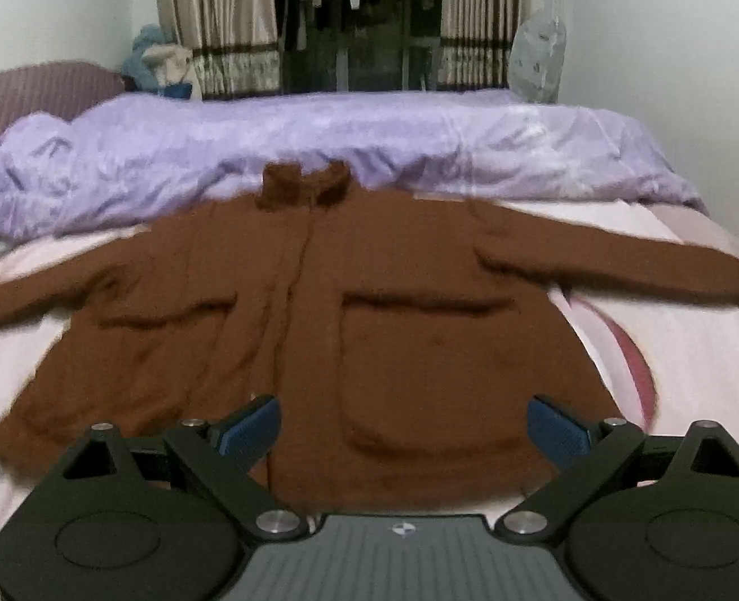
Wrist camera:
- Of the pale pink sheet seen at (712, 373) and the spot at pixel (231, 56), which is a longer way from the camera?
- The spot at pixel (231, 56) is more distant.
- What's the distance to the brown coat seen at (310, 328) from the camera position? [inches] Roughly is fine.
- I'd say 16 inches.
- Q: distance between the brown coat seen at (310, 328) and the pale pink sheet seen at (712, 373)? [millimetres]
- My estimate is 418 millimetres.
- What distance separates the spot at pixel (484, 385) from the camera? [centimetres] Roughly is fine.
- It's 33 centimetres away.
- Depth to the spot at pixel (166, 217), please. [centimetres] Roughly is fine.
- Depth: 64 centimetres.
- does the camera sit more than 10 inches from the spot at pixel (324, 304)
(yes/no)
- Yes
